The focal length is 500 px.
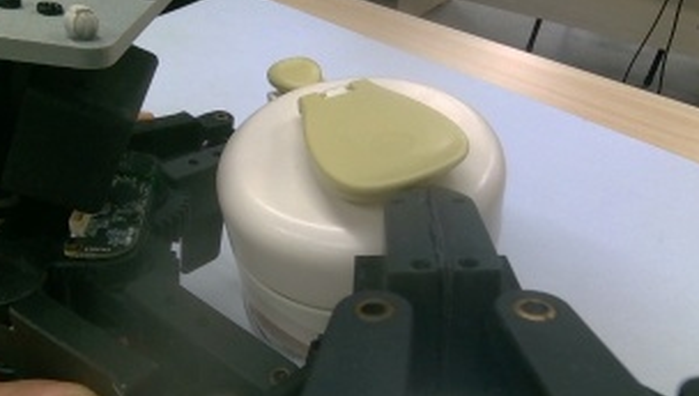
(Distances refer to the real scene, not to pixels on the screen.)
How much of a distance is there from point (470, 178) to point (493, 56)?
1.231 feet

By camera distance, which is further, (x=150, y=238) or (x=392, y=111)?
(x=150, y=238)

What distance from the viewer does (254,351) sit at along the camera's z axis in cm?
11.3

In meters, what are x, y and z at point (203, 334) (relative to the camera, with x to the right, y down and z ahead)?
(-0.032, 0.030, 0.113)

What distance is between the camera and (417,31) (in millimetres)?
489

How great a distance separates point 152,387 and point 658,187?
0.924 feet

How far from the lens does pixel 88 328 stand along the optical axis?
0.105 meters

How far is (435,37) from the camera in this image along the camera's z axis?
478 millimetres

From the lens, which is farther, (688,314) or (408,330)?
(688,314)

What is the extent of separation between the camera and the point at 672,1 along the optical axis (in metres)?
1.155

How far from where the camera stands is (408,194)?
0.097 metres

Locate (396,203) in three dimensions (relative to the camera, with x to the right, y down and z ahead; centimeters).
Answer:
(0.9, 0.1, 9.4)

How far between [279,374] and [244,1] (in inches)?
18.83

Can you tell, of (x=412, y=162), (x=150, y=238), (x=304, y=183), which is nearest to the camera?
(x=412, y=162)

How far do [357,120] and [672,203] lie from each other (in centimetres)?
23.9

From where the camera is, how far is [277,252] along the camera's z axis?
115 millimetres

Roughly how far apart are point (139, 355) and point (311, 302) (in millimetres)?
36

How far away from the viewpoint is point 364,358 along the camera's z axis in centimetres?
5.9

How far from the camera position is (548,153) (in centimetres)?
30.5

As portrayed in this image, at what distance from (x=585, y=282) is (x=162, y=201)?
0.626ft

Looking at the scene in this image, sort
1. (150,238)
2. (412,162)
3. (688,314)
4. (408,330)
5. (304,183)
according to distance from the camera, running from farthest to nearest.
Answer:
(688,314) → (150,238) → (304,183) → (412,162) → (408,330)

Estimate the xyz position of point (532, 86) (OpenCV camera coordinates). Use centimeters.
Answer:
(15.2, -9.3, 40.6)
